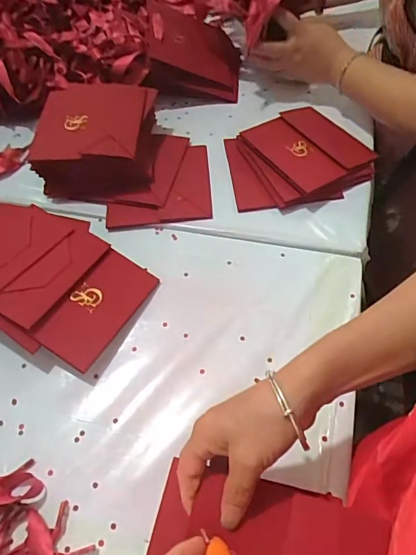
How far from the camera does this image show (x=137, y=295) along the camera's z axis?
514 mm

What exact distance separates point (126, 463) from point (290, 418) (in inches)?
8.03

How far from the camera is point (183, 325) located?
0.499 m

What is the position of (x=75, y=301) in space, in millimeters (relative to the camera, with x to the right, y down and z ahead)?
(-145, 26, 490)

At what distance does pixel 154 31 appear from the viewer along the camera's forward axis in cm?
66.5

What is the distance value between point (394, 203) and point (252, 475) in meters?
0.500

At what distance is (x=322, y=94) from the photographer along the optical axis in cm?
66.8

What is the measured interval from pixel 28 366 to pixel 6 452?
8.8 centimetres

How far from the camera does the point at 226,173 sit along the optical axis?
0.627 m

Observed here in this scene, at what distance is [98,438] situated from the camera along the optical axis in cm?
43.9

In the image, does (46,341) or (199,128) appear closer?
(46,341)

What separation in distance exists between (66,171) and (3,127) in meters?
0.185

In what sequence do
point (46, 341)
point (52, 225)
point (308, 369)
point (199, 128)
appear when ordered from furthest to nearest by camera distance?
point (199, 128)
point (52, 225)
point (46, 341)
point (308, 369)

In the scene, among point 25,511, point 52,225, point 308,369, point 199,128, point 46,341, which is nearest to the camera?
point 308,369

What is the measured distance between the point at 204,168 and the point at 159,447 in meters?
0.372

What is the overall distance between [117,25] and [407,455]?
0.726 metres

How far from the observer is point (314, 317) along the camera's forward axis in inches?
19.52

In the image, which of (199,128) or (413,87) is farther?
(199,128)

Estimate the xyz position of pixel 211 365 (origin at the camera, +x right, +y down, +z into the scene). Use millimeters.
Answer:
(3, 94, 474)

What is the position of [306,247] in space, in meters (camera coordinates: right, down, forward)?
(0.121, -0.037, 0.549)

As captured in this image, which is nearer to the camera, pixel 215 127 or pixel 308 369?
pixel 308 369

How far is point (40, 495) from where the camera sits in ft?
1.348

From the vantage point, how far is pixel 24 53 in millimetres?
670
